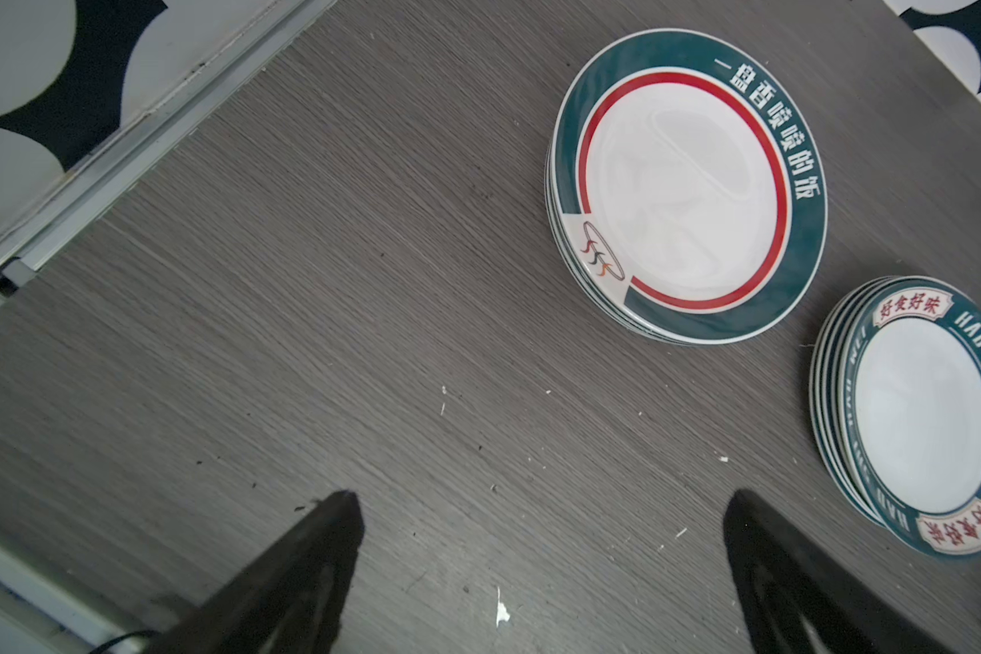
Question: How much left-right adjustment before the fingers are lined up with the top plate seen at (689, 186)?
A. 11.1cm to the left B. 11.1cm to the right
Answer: B.

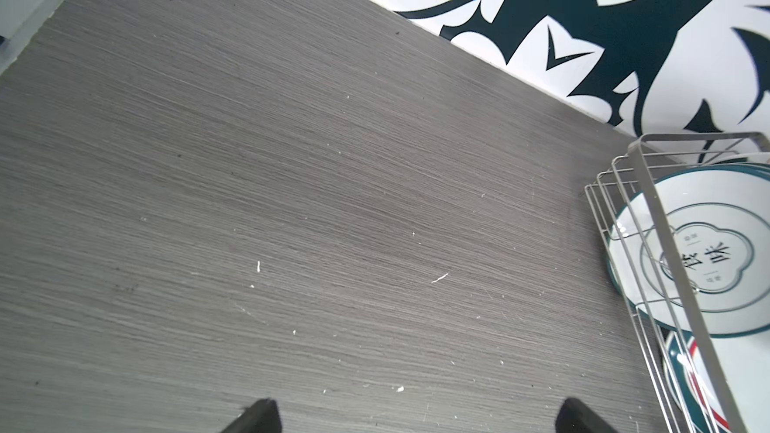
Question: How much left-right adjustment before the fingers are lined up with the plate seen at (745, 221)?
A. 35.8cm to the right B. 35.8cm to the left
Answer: A.

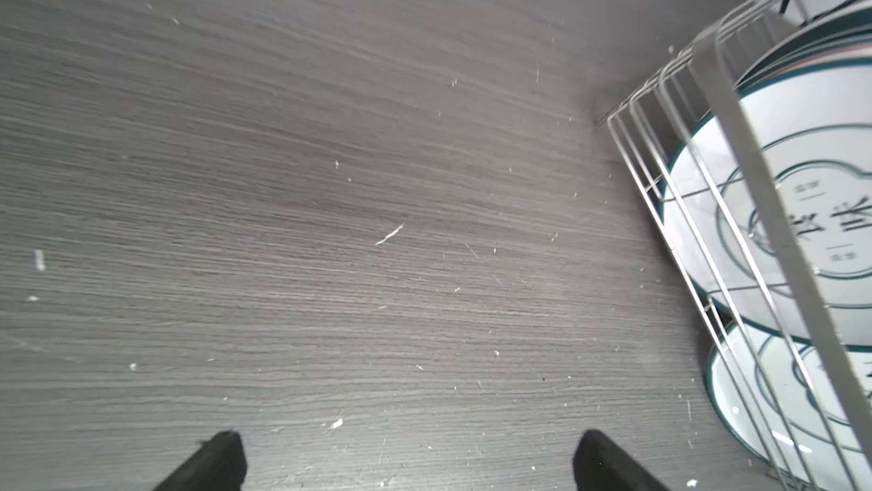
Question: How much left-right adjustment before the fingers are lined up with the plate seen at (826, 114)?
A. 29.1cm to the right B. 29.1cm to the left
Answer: A.

